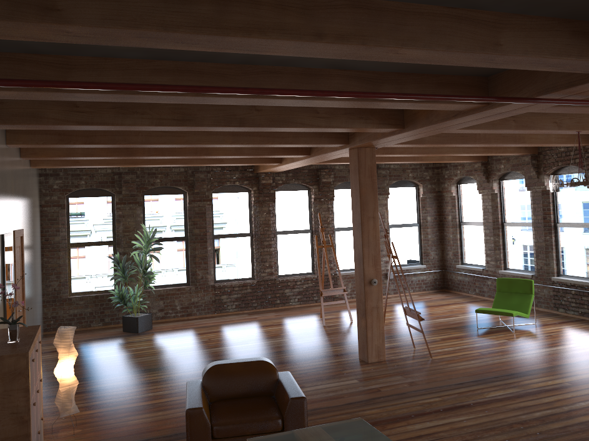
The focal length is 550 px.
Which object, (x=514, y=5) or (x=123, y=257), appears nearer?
(x=514, y=5)

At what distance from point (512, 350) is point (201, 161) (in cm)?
603

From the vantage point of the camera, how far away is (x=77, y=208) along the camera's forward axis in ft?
37.0

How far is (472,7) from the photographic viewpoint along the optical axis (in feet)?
10.7

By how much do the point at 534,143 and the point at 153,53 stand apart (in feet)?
23.4

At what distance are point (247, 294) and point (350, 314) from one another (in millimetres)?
2577

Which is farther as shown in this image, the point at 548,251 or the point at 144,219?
the point at 144,219

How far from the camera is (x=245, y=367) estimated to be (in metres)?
5.54

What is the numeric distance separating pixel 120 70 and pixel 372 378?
510 centimetres

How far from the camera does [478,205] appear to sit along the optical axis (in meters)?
13.1

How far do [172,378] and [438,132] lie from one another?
4.78 meters

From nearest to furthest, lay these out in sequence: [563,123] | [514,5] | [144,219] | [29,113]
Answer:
[514,5] < [29,113] < [563,123] < [144,219]

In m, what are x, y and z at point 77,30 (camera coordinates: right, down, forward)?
(-1.03, -0.90, 2.56)

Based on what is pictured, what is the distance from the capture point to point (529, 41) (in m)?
3.43

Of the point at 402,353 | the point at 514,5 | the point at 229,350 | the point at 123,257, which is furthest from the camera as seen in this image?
the point at 123,257

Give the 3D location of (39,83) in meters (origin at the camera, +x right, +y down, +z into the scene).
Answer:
(-1.49, -0.80, 3.18)

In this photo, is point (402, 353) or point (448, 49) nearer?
point (448, 49)

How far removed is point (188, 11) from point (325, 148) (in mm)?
6091

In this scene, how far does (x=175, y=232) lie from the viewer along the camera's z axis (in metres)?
12.0

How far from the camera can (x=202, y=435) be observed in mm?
4841

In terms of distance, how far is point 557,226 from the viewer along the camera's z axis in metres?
10.9

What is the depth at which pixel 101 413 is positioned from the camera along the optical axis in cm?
643

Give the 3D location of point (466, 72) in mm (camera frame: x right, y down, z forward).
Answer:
(1541, -1328, 4912)
